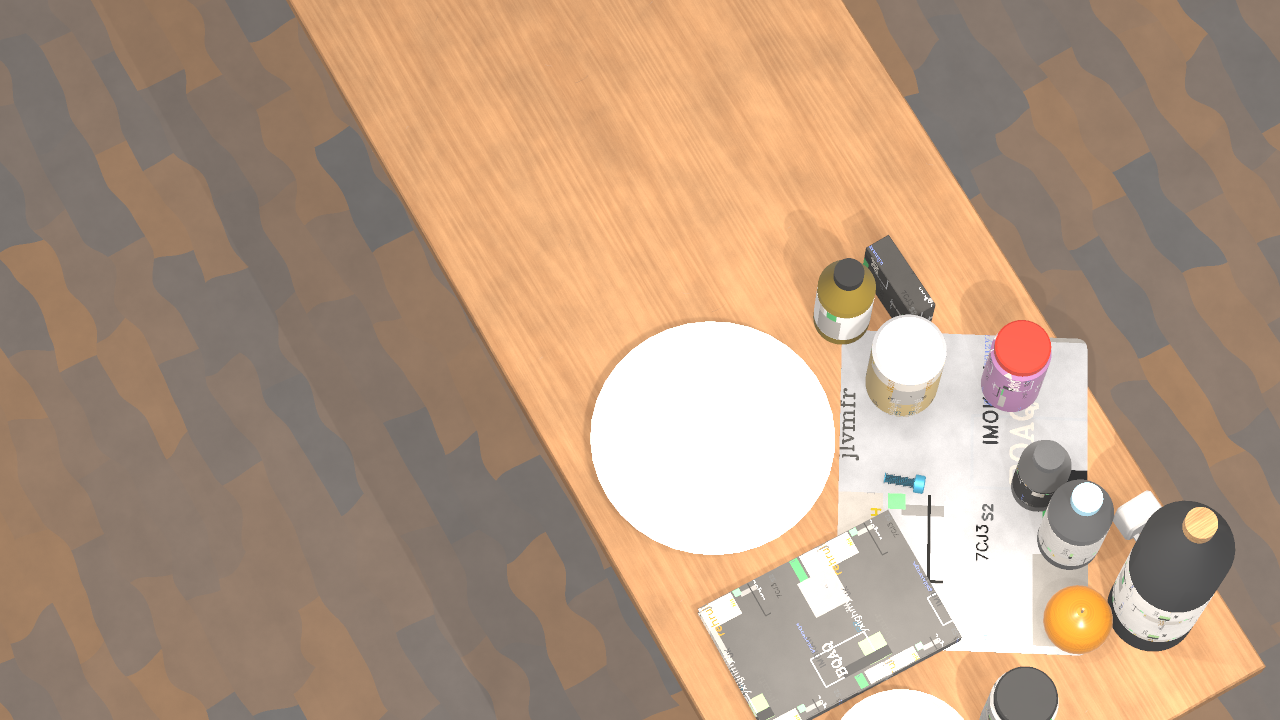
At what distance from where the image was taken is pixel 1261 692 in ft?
12.995

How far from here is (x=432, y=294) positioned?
4.128 metres

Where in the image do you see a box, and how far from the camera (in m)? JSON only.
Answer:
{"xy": [897, 281], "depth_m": 3.278}

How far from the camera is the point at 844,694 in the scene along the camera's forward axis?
3201mm

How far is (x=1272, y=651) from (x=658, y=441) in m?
1.050

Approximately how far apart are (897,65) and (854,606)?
1186 millimetres

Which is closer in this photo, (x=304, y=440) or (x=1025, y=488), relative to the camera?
(x=1025, y=488)

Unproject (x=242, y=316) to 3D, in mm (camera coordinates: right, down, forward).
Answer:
(-503, -55, 4119)

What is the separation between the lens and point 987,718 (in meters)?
3.134

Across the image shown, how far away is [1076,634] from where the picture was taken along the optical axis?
3179mm

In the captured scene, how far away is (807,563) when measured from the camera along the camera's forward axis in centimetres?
324.4

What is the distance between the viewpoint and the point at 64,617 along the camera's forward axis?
3993 millimetres

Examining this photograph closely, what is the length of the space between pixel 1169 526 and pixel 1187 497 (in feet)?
3.494

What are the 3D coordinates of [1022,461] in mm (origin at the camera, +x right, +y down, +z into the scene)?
(377, 100, 3211)

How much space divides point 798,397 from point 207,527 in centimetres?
101.8

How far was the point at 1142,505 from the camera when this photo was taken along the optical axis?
10.613ft

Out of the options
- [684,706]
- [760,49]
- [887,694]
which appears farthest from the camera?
[684,706]

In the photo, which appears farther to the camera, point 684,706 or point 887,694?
point 684,706
